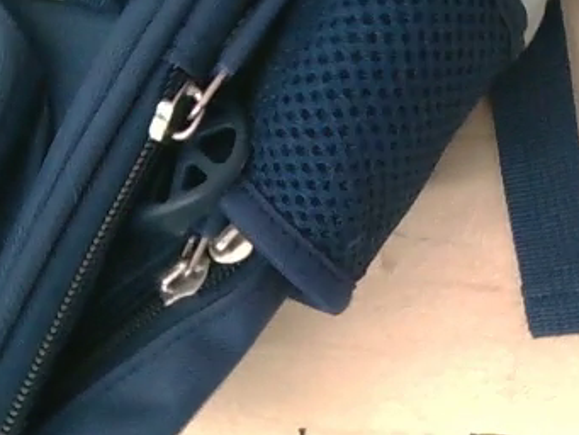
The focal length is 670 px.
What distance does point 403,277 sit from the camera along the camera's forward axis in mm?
206

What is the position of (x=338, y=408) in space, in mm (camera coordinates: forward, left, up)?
(223, -17, -64)

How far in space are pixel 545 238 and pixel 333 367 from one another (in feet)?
0.283

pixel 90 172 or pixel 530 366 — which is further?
pixel 530 366

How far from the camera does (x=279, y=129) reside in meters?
0.120

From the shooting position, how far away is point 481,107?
18.9cm

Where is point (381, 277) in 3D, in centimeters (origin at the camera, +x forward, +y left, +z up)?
(21.1, -3.0, -1.9)

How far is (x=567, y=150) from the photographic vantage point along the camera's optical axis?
17.1 cm

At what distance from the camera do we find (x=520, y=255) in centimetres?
18.0

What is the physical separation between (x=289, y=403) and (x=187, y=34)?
0.155m

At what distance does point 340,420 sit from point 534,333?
0.251 feet

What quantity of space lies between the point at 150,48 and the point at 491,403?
0.138m

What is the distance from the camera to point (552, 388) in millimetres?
177

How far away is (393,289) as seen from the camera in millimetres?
209

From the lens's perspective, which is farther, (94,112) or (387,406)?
(387,406)

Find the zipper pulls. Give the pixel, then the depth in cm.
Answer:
(189, 104), 11.9 cm

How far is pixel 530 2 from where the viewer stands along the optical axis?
0.411 feet

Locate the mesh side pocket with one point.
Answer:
(376, 97)

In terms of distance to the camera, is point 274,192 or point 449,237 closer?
point 274,192
